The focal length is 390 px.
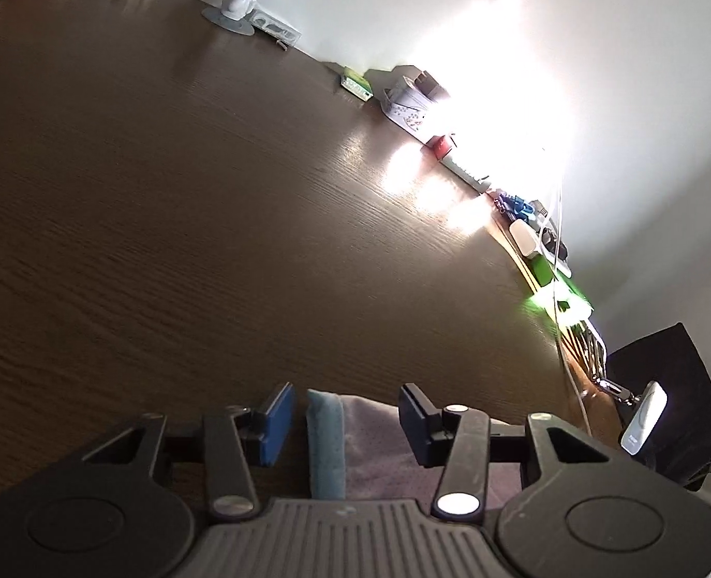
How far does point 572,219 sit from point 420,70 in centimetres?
48.5

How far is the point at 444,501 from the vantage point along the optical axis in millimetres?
61

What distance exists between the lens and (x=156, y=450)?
0.07 m

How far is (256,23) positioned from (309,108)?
0.22m

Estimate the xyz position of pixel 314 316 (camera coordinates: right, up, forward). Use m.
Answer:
(-0.023, -0.015, 0.213)

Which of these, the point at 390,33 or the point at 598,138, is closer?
the point at 390,33

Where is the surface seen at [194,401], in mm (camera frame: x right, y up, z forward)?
(-64, -45, 142)

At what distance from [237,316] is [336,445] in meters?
0.08

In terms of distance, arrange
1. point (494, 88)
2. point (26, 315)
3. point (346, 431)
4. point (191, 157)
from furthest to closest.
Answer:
point (494, 88) > point (191, 157) > point (346, 431) > point (26, 315)

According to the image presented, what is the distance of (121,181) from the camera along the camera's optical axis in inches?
7.03

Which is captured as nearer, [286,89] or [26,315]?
[26,315]

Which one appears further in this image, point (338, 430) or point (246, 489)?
point (338, 430)

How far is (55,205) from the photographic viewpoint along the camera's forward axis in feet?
0.47

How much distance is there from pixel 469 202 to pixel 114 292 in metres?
0.50

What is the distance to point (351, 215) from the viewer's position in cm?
30.4

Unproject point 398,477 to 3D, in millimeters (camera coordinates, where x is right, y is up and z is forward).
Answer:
(20, -87, 164)

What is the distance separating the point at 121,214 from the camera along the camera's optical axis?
0.17m

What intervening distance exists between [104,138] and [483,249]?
1.352ft

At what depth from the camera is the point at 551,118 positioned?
61.5cm

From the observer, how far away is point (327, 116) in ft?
1.34

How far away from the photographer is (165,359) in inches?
5.66

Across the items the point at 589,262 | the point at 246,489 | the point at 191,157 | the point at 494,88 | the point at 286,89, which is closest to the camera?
the point at 246,489

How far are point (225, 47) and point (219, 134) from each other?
20.8 cm
